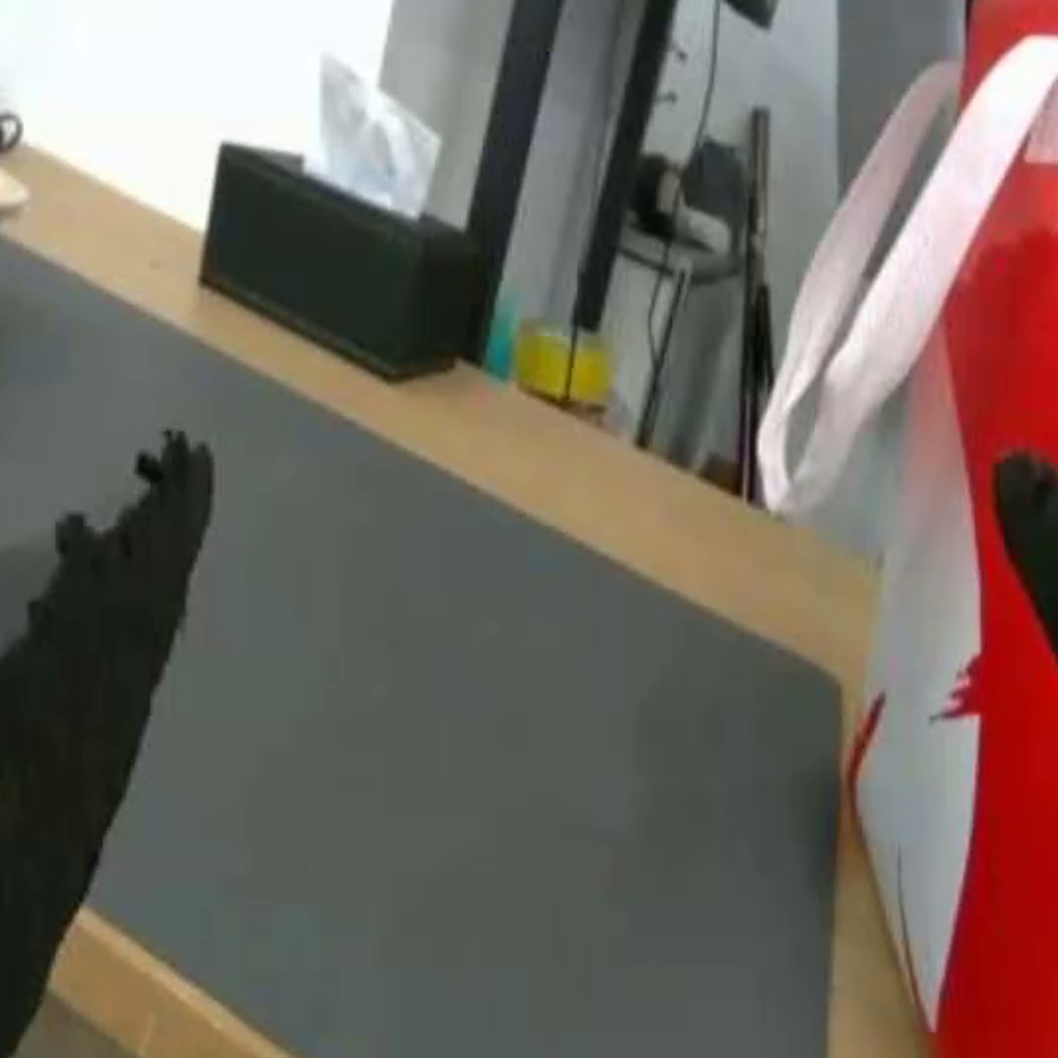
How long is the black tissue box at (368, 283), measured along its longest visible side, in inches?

10.0 in.

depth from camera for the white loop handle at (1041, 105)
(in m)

0.235 m.

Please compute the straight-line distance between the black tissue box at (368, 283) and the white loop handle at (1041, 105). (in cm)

65.5 cm.

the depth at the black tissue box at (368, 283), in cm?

82.9 cm.

